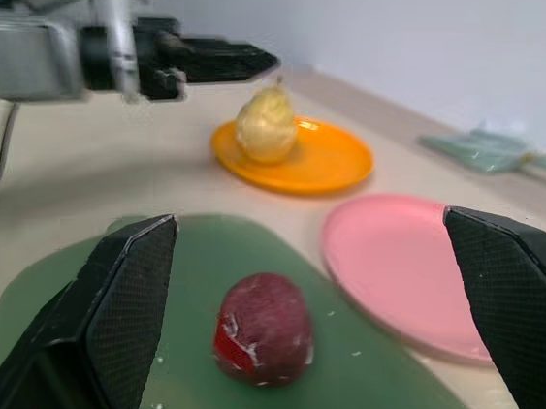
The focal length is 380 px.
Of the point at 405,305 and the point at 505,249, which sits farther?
the point at 405,305

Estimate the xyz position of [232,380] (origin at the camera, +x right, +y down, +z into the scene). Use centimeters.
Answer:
(-2.3, 10.0, 21.7)

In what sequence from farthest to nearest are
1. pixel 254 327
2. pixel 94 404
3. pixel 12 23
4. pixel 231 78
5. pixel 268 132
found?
pixel 268 132
pixel 231 78
pixel 12 23
pixel 254 327
pixel 94 404

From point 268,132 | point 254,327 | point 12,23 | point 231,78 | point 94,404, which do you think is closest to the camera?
point 94,404

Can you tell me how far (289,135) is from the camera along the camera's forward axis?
441 mm

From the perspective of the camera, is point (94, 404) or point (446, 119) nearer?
point (94, 404)

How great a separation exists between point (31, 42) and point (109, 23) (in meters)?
0.05

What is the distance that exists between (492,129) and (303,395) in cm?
58.0

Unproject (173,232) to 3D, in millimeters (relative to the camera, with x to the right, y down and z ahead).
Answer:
(-25, 7, 97)

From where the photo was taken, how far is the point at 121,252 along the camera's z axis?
7.2 centimetres

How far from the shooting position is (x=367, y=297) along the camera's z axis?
27.7 cm

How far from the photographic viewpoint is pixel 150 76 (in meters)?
0.29

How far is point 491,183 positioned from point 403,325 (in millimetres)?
327

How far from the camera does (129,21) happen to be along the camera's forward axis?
0.28 meters

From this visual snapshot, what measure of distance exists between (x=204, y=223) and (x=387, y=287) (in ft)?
0.53

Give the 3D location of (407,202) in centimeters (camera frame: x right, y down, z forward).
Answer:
(14.0, -0.3, 39.7)

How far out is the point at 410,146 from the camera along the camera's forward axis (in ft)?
1.88

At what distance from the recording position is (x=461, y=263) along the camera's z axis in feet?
0.31

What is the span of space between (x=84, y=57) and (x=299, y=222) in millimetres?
222

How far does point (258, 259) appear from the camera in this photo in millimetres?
306

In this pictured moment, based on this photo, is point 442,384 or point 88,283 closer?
point 88,283

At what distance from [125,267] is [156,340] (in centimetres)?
2.3

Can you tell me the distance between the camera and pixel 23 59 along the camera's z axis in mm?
256
